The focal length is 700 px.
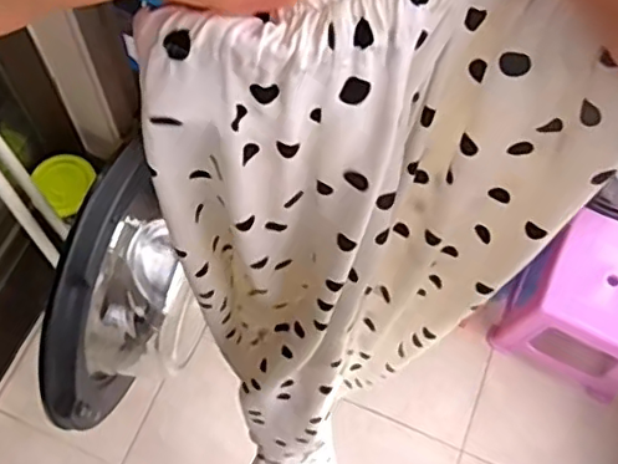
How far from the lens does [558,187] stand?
31.1 cm

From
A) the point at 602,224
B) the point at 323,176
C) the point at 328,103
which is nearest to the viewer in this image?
the point at 328,103

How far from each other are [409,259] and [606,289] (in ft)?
3.332

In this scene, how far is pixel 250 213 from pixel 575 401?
1.285 m

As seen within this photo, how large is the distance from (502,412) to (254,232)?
1184mm

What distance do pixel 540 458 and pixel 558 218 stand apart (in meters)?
1.179

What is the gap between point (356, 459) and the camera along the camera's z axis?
1.353 meters

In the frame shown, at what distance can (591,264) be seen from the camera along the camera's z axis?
4.295 feet

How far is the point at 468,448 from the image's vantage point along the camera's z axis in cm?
137.8

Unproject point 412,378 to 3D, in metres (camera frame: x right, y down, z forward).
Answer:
(0.207, 0.295, 1.440)

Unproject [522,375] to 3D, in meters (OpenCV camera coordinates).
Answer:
(0.425, 0.284, 1.435)

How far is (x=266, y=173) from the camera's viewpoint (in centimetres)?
29.3

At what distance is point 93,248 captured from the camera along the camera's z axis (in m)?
0.835

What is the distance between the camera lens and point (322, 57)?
0.219m

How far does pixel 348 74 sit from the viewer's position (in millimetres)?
234

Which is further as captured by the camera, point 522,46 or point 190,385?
point 190,385

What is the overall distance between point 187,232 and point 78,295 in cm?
50.5

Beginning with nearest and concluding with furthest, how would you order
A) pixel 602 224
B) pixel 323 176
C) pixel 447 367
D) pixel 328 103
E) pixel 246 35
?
pixel 246 35
pixel 328 103
pixel 323 176
pixel 602 224
pixel 447 367

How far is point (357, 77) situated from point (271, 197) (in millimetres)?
94

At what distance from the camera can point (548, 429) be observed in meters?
1.398

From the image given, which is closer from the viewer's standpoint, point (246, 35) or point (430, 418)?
point (246, 35)

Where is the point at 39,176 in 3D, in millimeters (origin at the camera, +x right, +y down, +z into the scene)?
(-547, -113, 1385)

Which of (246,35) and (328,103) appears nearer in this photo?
(246,35)
